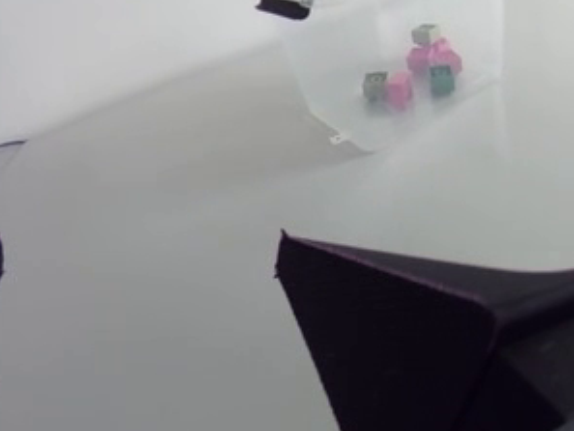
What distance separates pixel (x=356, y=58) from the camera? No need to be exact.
about 15 inches
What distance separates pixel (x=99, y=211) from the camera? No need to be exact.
about 19 inches
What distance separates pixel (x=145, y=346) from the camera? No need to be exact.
about 13 inches
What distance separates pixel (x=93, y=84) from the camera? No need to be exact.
about 28 inches
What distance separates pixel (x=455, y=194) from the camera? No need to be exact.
about 15 inches
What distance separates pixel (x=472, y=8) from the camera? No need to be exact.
about 16 inches
